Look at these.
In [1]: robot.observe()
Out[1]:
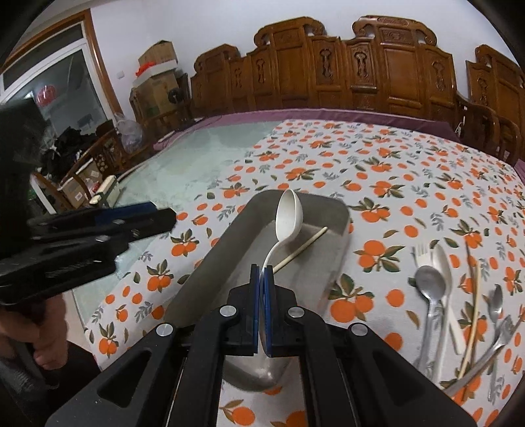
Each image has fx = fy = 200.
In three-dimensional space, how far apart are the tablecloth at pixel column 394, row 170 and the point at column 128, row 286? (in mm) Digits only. 506
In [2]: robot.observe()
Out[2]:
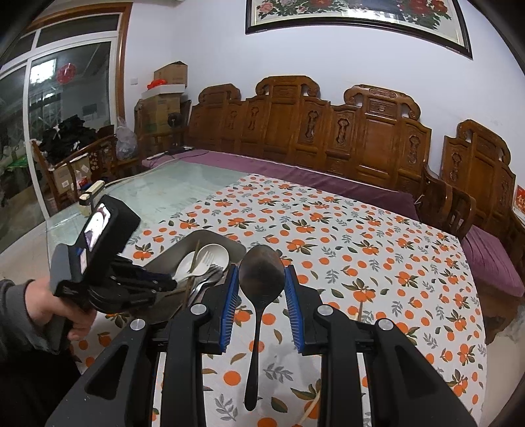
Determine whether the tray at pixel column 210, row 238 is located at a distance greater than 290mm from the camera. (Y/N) Y
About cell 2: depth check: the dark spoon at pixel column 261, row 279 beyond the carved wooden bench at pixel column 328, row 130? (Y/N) N
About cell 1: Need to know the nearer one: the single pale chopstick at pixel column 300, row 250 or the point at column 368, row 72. single pale chopstick at pixel column 300, row 250
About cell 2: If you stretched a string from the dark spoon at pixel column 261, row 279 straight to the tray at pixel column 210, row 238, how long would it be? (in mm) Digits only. 276
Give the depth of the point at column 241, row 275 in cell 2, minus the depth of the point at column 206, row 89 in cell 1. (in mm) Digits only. -1381
